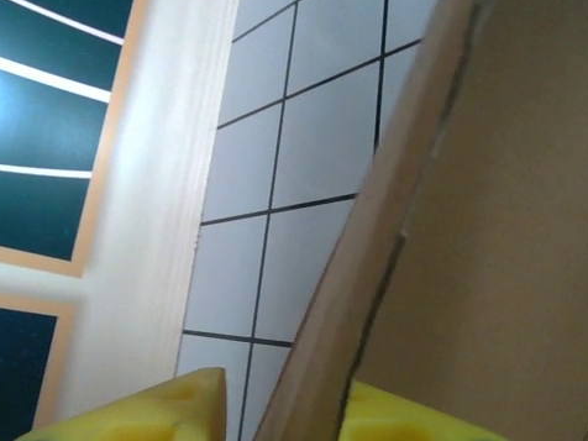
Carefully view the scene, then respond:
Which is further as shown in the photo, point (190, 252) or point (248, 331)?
point (190, 252)

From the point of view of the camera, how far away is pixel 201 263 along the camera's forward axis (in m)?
0.438

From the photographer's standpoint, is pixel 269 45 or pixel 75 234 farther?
pixel 269 45

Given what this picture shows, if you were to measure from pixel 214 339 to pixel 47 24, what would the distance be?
0.951 feet

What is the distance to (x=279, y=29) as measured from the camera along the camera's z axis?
449mm

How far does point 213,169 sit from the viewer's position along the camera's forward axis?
1.530 ft

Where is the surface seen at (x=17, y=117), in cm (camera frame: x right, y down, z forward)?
(-21.0, -7.8, 35.5)

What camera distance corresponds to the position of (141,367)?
402mm

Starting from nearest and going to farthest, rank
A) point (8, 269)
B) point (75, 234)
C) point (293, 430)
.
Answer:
point (293, 430), point (8, 269), point (75, 234)

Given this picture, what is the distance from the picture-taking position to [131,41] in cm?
42.8

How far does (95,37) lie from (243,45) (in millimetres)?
147

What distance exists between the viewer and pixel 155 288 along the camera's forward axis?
0.418 m

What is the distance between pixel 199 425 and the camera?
69mm

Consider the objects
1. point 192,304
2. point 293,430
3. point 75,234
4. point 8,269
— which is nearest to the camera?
point 293,430

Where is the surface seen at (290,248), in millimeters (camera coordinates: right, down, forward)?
(-3, 21, 358)

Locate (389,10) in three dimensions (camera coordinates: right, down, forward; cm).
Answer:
(6.7, -14.9, 35.0)

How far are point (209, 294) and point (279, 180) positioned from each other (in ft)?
0.382

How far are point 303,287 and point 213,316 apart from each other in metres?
0.104

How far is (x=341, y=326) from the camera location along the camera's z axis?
6.2 centimetres

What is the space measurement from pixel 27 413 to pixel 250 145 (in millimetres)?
274

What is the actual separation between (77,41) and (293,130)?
0.645 ft

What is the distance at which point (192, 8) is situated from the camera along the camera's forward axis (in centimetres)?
47.9

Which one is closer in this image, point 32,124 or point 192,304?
point 32,124
